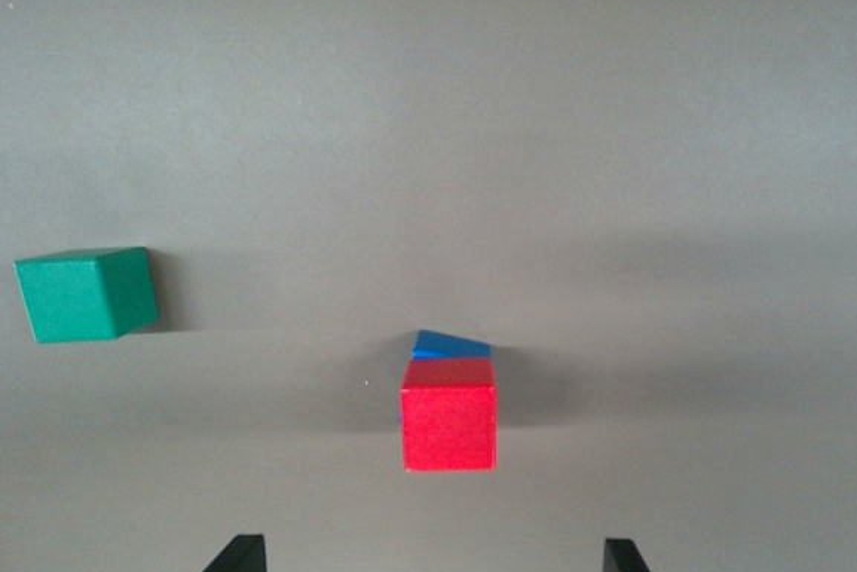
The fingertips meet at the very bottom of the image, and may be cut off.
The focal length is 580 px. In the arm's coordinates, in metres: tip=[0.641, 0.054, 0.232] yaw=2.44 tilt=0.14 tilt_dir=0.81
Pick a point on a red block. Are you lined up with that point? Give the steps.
Red block: at (447, 413)
Where the gripper would land: (457, 392)
Gap right in the picture ≈ -0.005 m
Gap up in the picture ≈ -0.011 m
Picture right, in the arm's axes = (cos(yaw), sin(yaw)) = (cos(2.44), sin(2.44)) = (-0.764, 0.645)
Picture up, in the arm's axes = (-sin(yaw), cos(yaw)) = (-0.645, -0.764)
Move = gap right × picture right + gap up × picture up = -0.005 × (-0.764, 0.645) + (-0.011) × (-0.645, -0.764) = (0.011, 0.005) m
New position = tip + move = (0.641, 0.054) + (0.011, 0.005) = (0.652, 0.059) m
Length of the move = √(0.011² + 0.005²) = 0.012 m
Lined up (within 0.02 m)? 0.012 < 0.02, so yes
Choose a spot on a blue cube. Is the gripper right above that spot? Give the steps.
Blue cube: at (447, 342)
Where the gripper would land: (457, 392)
Gap right in the picture ≈ -0.009 m
Gap up in the picture ≈ 0.007 m
Picture right, in the arm's axes = (cos(yaw), sin(yaw)) = (cos(2.44), sin(2.44)) = (-0.764, 0.645)
Picture up, in the arm's axes = (-sin(yaw), cos(yaw)) = (-0.645, -0.764)
Move = gap right × picture right + gap up × picture up = -0.009 × (-0.764, 0.645) + 0.007 × (-0.645, -0.764) = (0.002, -0.011) m
New position = tip + move = (0.641, 0.054) + (0.002, -0.011) = (0.643, 0.043) m
Length of the move = √(0.002² + (-0.011)²) = 0.011 m
Lined up (within 0.02 m)? 0.011 < 0.02, so yes
